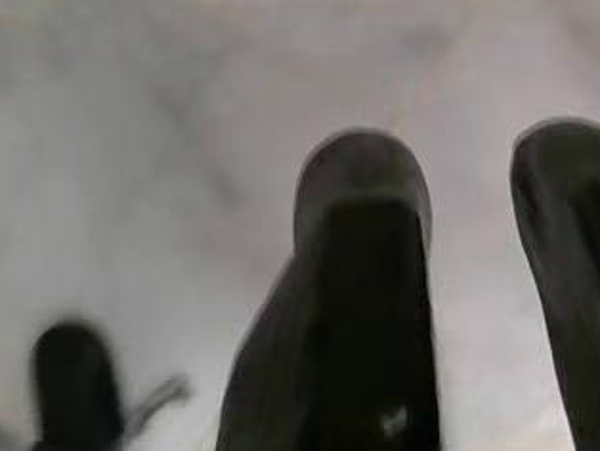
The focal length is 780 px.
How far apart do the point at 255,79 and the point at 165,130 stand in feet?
0.289

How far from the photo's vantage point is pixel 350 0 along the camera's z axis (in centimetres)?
63.6

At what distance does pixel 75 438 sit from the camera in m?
0.669

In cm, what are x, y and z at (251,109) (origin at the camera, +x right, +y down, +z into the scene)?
(-4.1, -9.8, 65.4)

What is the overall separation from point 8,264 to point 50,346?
7.8 centimetres

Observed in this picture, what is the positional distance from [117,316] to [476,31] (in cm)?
38.7

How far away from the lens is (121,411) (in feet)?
2.252

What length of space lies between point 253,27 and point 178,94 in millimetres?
85

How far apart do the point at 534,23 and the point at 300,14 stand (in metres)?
0.198

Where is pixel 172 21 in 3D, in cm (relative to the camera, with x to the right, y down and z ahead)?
(-10.9, -17.5, 65.8)

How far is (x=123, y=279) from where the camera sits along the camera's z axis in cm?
67.9

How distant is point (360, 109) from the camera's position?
2.107 ft

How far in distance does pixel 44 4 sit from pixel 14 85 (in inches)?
2.91

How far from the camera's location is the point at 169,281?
2.212 feet

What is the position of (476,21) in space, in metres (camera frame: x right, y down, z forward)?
(0.149, -0.171, 0.624)

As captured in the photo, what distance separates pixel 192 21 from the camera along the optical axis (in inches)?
25.81

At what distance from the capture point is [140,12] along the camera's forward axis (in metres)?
0.661

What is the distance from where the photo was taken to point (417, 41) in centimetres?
63.2
